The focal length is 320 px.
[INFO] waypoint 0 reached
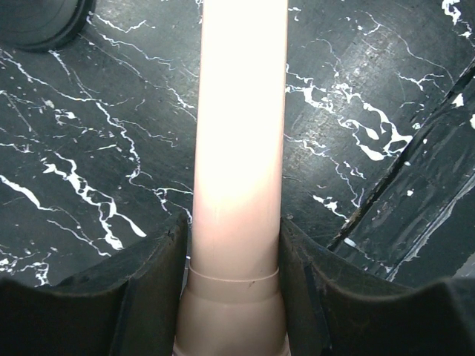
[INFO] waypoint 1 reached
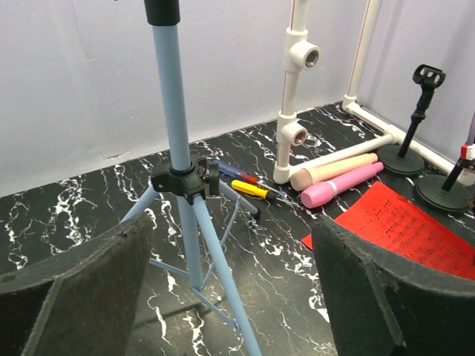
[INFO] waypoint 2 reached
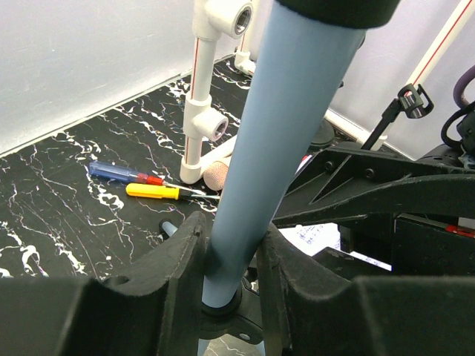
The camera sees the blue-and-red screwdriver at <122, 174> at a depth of 51.2 centimeters.
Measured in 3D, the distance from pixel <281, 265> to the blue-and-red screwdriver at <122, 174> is 47.0 centimeters.
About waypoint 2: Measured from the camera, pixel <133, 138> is 59.3 centimeters away.
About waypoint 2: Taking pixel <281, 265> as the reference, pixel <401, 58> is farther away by 58.8 centimeters.
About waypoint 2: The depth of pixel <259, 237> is 11.3 centimeters.
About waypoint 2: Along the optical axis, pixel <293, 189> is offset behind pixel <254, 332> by 4.5 centimeters.
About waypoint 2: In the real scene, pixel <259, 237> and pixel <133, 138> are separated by 52.8 centimeters, point to point.
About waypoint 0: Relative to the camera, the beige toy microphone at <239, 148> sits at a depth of 10.9 centimeters.
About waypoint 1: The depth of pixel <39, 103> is 63.3 centimeters.
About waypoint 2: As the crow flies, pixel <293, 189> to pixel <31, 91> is 50.5 centimeters.
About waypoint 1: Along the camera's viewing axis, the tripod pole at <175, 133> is 29.7 centimeters out.
